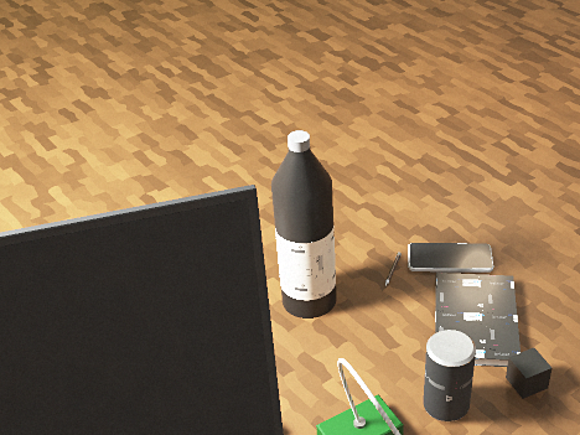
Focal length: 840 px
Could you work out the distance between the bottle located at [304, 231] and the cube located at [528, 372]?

Around 0.38 meters.

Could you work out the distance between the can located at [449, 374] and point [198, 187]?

Around 0.71 meters.

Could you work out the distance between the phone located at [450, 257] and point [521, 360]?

Around 0.28 meters.

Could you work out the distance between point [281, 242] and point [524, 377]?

Around 0.40 meters.

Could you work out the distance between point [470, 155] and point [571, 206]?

Around 0.24 meters.

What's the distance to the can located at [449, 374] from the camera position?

Around 1.08 meters.

